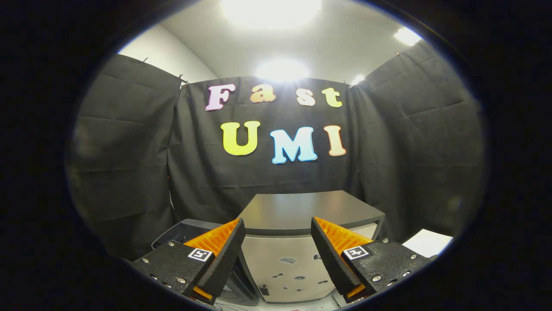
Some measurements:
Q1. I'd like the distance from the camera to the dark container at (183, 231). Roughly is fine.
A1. The depth is 491 millimetres.

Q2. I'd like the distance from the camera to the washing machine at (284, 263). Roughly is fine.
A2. The depth is 274 millimetres.

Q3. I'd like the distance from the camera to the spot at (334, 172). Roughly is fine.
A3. The depth is 1069 millimetres.

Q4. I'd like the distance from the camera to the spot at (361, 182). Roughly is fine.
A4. The depth is 1017 millimetres.

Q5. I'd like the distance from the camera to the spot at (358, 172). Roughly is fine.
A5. The depth is 1046 millimetres.

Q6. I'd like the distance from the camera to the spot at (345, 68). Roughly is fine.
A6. The depth is 2001 millimetres.

